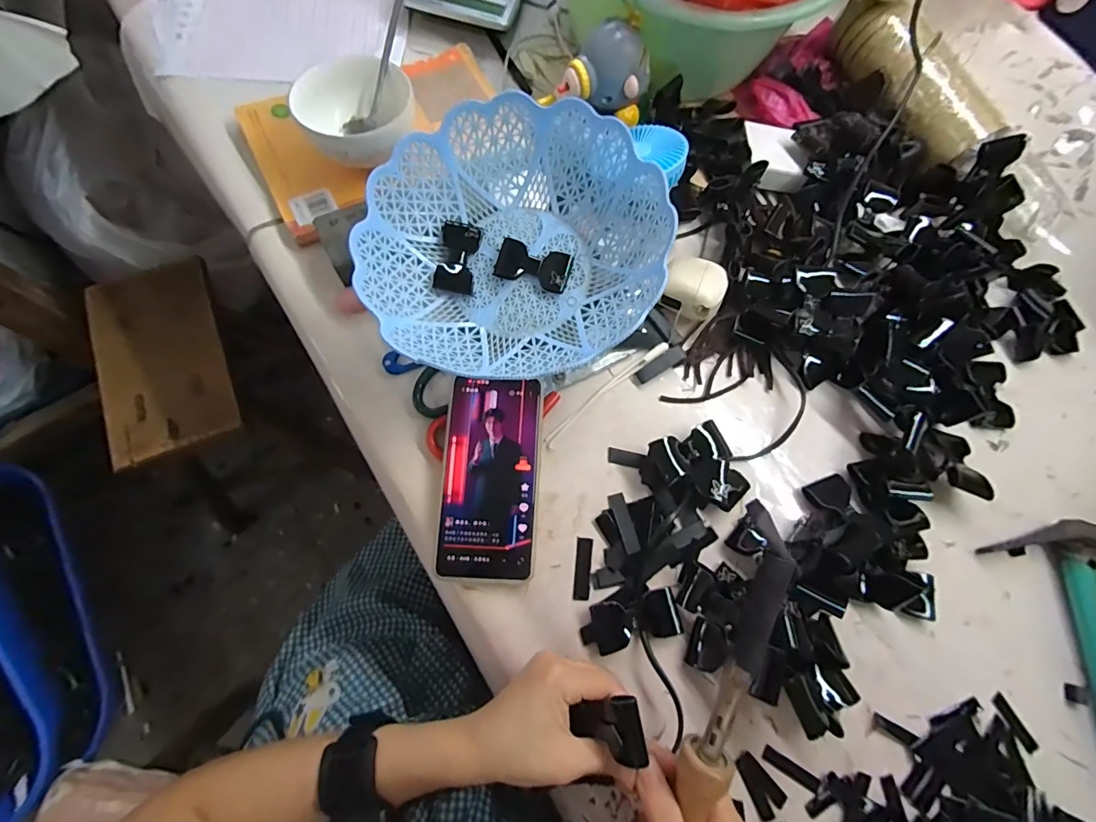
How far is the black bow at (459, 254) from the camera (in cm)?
41.9
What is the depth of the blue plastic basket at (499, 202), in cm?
39.9
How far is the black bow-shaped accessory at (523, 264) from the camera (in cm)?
41.1
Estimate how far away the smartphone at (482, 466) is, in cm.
37.4
